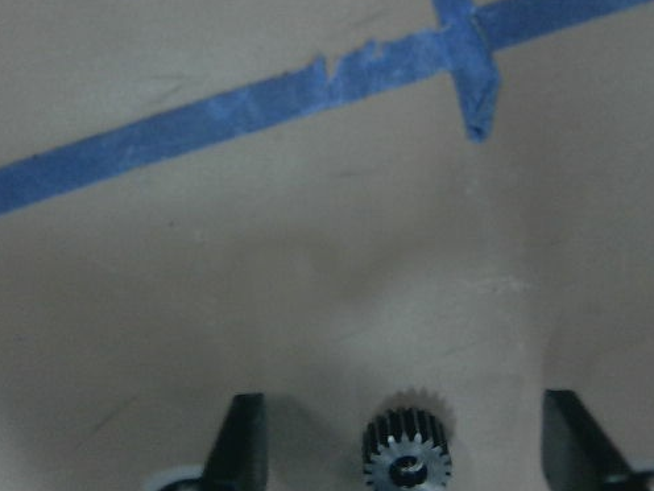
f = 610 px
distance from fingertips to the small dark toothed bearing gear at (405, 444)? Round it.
About 1 centimeter from the small dark toothed bearing gear at (405, 444).
